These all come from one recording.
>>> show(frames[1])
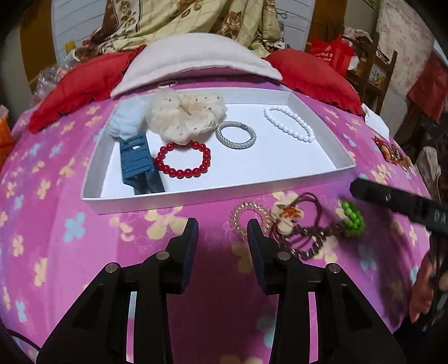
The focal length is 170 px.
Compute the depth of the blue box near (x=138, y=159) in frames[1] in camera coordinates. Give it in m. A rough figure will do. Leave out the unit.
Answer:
0.14
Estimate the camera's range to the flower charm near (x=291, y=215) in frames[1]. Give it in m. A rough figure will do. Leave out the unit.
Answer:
0.16
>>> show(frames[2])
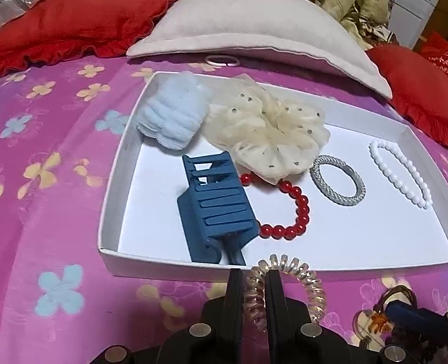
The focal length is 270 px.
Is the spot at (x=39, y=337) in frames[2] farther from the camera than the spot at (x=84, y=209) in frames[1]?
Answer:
No
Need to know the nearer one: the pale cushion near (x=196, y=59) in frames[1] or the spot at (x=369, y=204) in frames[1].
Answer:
spot at (x=369, y=204) in frames[1]
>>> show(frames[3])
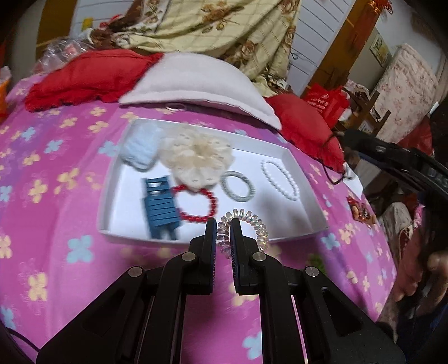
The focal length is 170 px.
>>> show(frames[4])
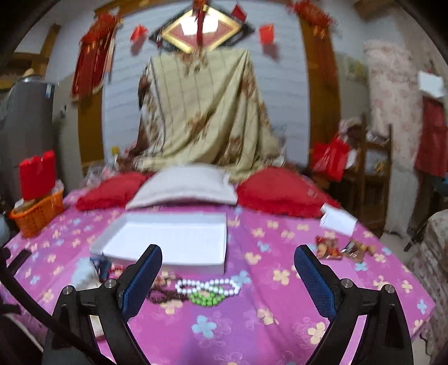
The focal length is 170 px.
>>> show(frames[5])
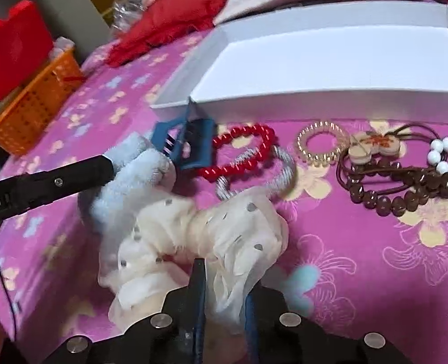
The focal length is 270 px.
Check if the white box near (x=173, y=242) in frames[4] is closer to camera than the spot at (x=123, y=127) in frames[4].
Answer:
Yes
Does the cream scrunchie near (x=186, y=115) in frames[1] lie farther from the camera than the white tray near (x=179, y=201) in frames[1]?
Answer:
Yes
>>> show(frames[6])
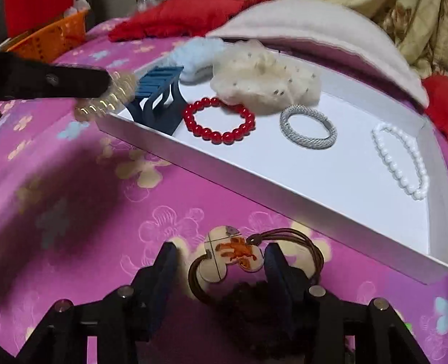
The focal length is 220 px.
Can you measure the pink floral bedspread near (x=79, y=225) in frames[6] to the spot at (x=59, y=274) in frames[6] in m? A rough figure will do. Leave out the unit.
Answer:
0.04
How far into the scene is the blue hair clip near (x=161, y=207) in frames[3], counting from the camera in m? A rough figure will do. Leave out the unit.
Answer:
0.16
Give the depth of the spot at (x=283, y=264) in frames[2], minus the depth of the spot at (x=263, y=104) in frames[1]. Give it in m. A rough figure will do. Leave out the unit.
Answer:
-0.19
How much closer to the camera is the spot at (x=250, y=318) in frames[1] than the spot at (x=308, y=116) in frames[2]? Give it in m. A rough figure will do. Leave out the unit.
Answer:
0.15
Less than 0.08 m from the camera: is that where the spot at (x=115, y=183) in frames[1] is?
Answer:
No
